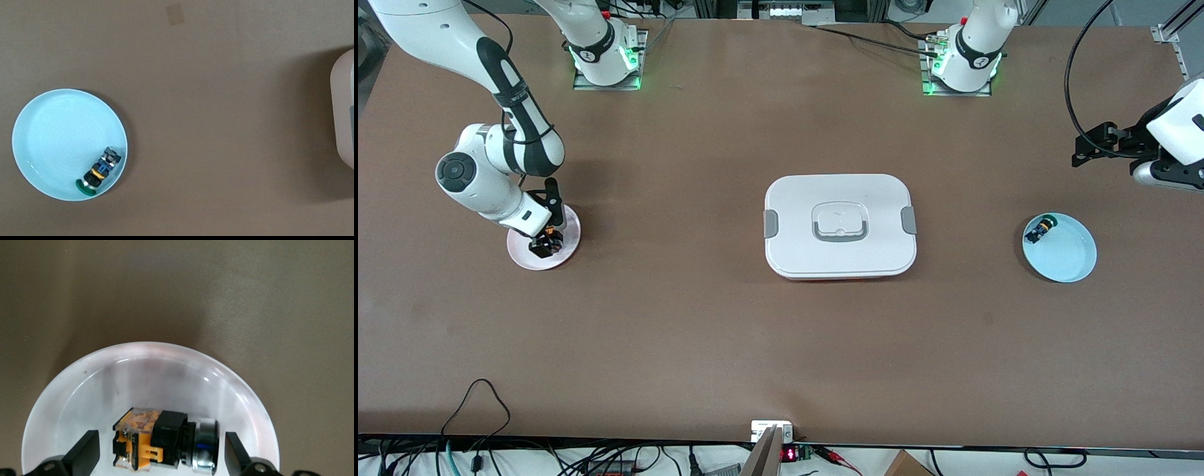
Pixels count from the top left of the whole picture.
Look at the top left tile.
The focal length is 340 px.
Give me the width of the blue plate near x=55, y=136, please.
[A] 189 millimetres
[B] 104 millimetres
A
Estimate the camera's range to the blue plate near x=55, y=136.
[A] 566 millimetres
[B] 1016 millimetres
A
